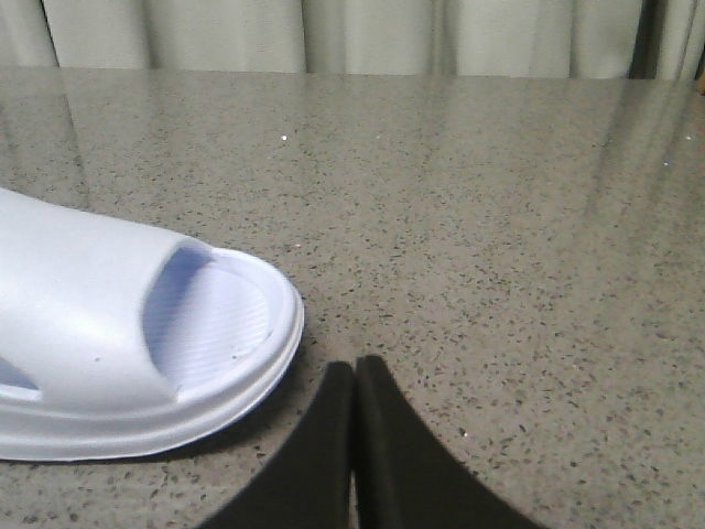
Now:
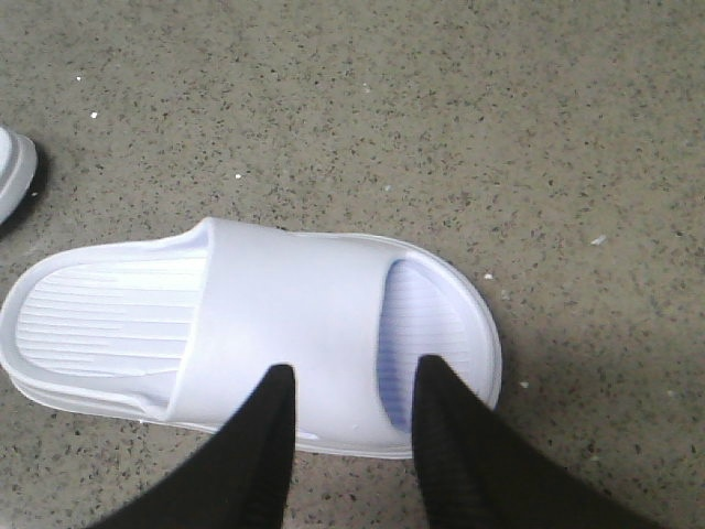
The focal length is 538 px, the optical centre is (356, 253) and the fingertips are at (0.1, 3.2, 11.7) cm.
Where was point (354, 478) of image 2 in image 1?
[83, 493]
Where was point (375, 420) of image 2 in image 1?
[129, 352]
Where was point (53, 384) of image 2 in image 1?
out of view
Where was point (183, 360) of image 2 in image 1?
out of view
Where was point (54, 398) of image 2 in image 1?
out of view
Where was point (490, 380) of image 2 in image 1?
[285, 341]
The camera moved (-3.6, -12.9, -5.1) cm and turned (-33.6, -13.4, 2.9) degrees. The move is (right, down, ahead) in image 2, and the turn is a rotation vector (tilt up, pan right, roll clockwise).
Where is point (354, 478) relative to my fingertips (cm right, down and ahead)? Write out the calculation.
In image 1: (83, 493)
Lens distortion: small
With the camera's turn undone = (83, 493) rotated by (33.6, 13.4, -2.9) degrees = (246, 165)
Disparity in y = 165 − 478 = -313 px
Pixels from centre = 165 − 253 = -88 px
Depth = (focal length × move down − pixels from centre × move ahead) / disparity = (538 × (-12.9) − (-88) × (-5.1)) / (-313) = (-6940.2 − 448.8) / (-313) = -7389 / (-313) = 23.6 cm
Right of the camera = (x − centre x) × depth / focal length = (354 − 356) × 23.6 / 538 = -0.1 cm
Down from the camera = (y − centre y) × depth / focal length = (478 − 253) × 23.6 / 538 = 9.9 cm
From the fingertips = (right, down, depth) − fingertips = (-0.1, 9.9, 23.6) − (0.1, 3.2, 11.7) = (-0.2, 6.7, 11.9) cm
Between the fingers? no
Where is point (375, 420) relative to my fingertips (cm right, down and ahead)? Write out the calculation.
In image 1: (129, 352)
Lens distortion: small
With the camera's turn undone = (129, 352) rotated by (33.6, 13.4, -2.9) degrees = (257, 34)
Disparity in y = 34 − 420 = -386 px
Pixels from centre = 34 − 253 = -219 px
Depth = (focal length × move down − pixels from centre × move ahead) / disparity = (538 × (-12.9) − (-219) × (-5.1)) / (-386) = (-6940.2 − 1116.9) / (-386) = -8057.1 / (-386) = 20.9 cm
Right of the camera = (x − centre x) × depth / focal length = (375 − 356) × 20.9 / 538 = 0.7 cm
Down from the camera = (y − centre y) × depth / focal length = (420 − 253) × 20.9 / 538 = 6.5 cm
From the fingertips = (right, down, depth) − fingertips = (0.7, 6.5, 20.9) − (0.1, 3.2, 11.7) = (0.6, 3.3, 9.2) cm
Between the fingers? no
